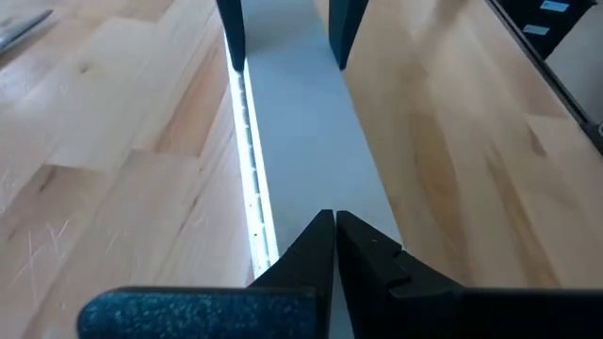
From where the camera is, is the spot at (171, 247) the more distant one compared to the flat white cover strip near (301, 141)? Reply YES or NO.

YES

From where the camera is, is the spot at (43, 27) the more distant one compared to the spot at (410, 177)? Reply YES or NO.

YES

From where the camera is, is the spot at (69, 107) the more distant one compared to the spot at (562, 267)? Reply YES or NO.

YES

From where the camera is, is the spot at (342, 134) the more distant one compared to the spot at (473, 259)? Reply YES or NO.

NO

